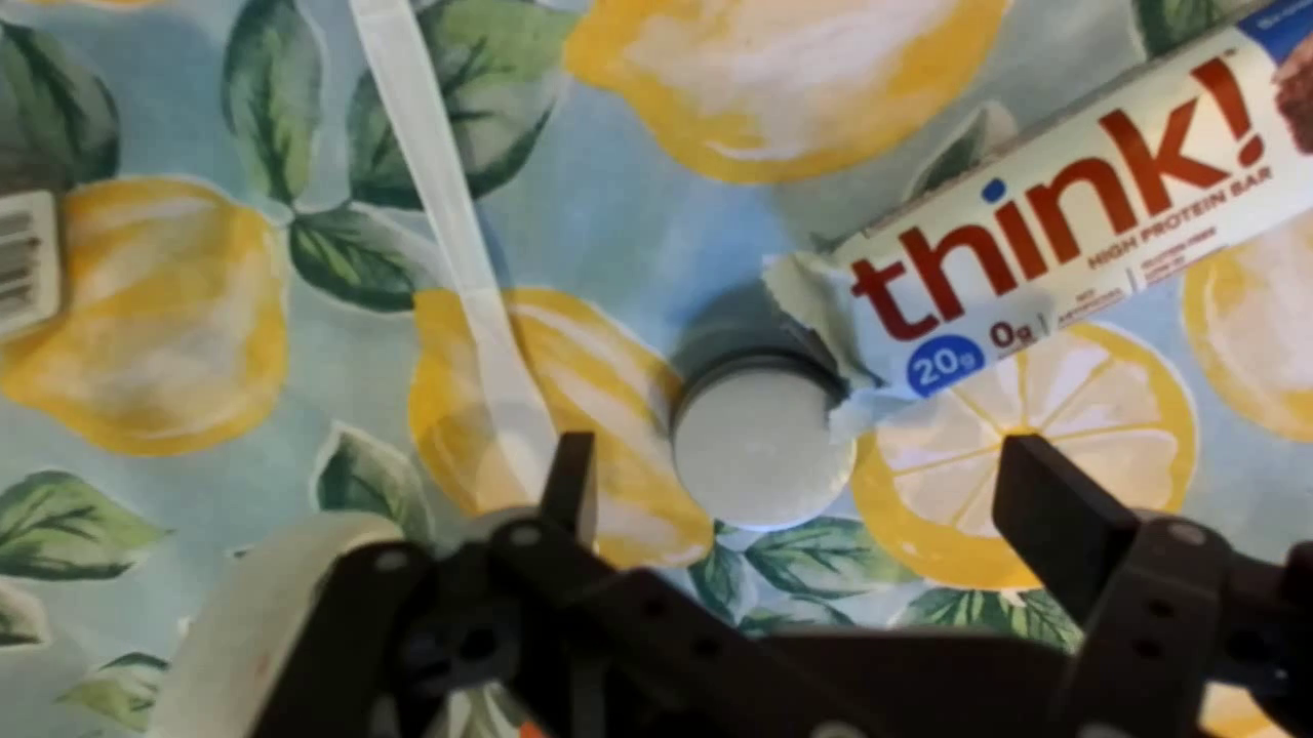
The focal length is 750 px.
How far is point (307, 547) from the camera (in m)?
0.15
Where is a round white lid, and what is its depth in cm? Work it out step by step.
Pixel: (763, 446)
Edges: (749, 348), (775, 527)
Apparent span = √((775 − 749)² + (527 − 348)²) = 181 px
Real span ≈ 4.5 cm
Distance from the camera = focal length × real span ÷ apparent span = 750 × 4.5 ÷ 181 = 18.6 cm
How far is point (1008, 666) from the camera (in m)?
0.09
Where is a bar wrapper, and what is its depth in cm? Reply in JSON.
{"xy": [1066, 206], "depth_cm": 13.7}
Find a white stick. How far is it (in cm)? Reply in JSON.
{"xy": [451, 206], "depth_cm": 16.7}
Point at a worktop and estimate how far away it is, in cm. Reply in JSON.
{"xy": [658, 224], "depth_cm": 16.5}
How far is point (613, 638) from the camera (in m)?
0.09
